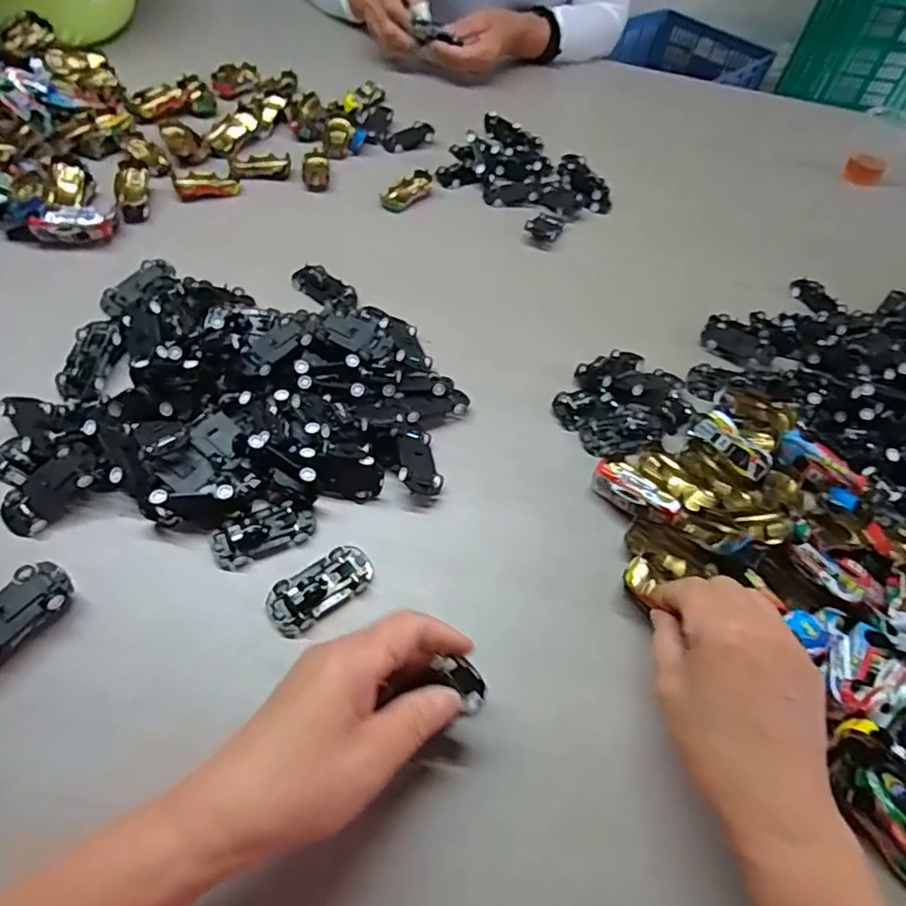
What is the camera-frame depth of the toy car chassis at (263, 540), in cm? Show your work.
Opposite edges: (212, 553), (314, 512)
True size across the view ≈ 7.0 cm
Size in the image = sqrt((314 - 212)^2 + (553 - 512)^2) = 110 px
Focal length ≈ 600 px
Depth = focal length * true size / size in the image = 600 * 7.0 / 110 = 38.2 cm
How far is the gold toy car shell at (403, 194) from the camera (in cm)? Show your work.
Opposite edges: (383, 207), (431, 176)
True size across the view ≈ 6.2 cm
Size in the image = sqrt((431 - 383)^2 + (207 - 176)^2) = 57 px
Depth = focal length * true size / size in the image = 600 * 6.2 / 57 = 65.3 cm
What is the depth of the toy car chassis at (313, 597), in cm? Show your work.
Opposite edges: (271, 623), (366, 554)
True size across the view ≈ 7.1 cm
Size in the image = sqrt((366 - 271)^2 + (623 - 554)^2) = 117 px
Depth = focal length * true size / size in the image = 600 * 7.1 / 117 = 36.4 cm
